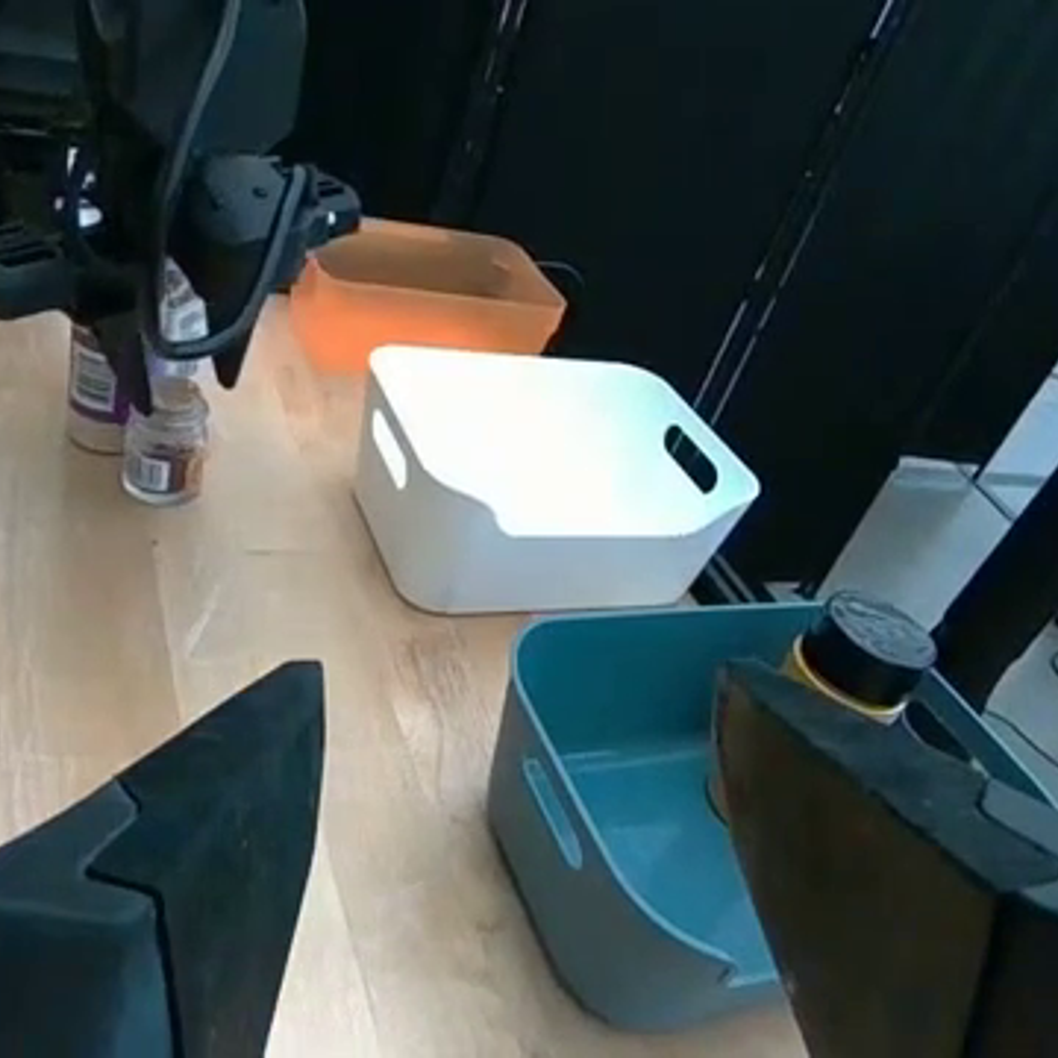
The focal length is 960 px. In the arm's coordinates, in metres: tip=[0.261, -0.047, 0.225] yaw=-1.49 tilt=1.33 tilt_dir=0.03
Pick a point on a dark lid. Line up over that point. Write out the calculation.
Dark lid: pixel (871, 650)
Going straight down, the gripper lands: below the image
Offset right in the image ≈ 0.183 m
Offset up in the image ≈ 0.191 m
Image right, in the arm's axes = (cos(yaw), sin(yaw)) = (cos(-1.49), sin(-1.49)) = (0.081, -0.997)
Image up, in the arm's axes = (-sin(yaw), cos(yaw)) = (0.997, 0.081)
Move = offset right * image right + offset up * image up = 0.183 * (0.081, -0.997) + 0.191 * (0.997, 0.081) = (0.205, -0.167) m
New position = tip + move = (0.261, -0.047) + (0.205, -0.167) = (0.466, -0.214) m
Length of the move = sqrt(0.205^2 + (-0.167)^2) = 0.264 m
Lined up before the move (within 0.02 m)? 0.264 >= 0.02, so no
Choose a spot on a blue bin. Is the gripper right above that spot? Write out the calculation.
Blue bin: pixel (621, 938)
Going straight down, the gripper lands: below the image
Offset right in the image ≈ 0.088 m
Offset up in the image ≈ 0.095 m
Image right, in the arm's axes = (cos(yaw), sin(yaw)) = (cos(-1.49), sin(-1.49)) = (0.081, -0.997)
Image up, in the arm's axes = (-sin(yaw), cos(yaw)) = (0.997, 0.081)
Move = offset right * image right + offset up * image up = 0.088 * (0.081, -0.997) + 0.095 * (0.997, 0.081) = (0.102, -0.080) m
New position = tip + move = (0.261, -0.047) + (0.102, -0.080) = (0.363, -0.127) m
Length of the move = sqrt(0.102^2 + (-0.080)^2) = 0.130 m
Lined up (within 0.02 m)? 0.130 >= 0.02, so no
